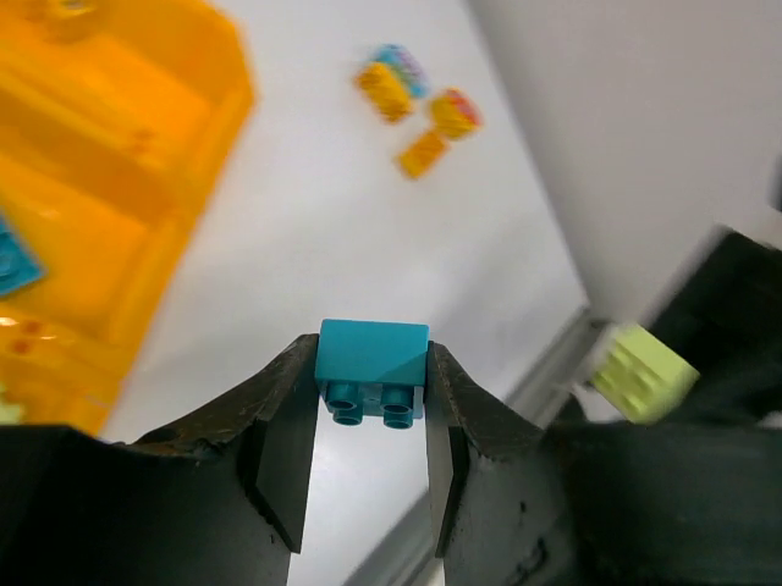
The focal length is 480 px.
Which way, left or right, should the view swing so the shot moves off the yellow-green lego @ (644, 379) and onto the teal lego @ (370, 365)? Answer: Left.
If a box is put right beside the teal lego @ (370, 365) on its left-hand side in the picture, is it horizontally closer to the yellow-green lego @ (644, 379) than the teal lego @ (370, 365) is? Answer: No.
If someone said the yellow-green lego @ (644, 379) is nearer the camera than the teal lego @ (370, 365), would they be right or wrong? Answer: Wrong.
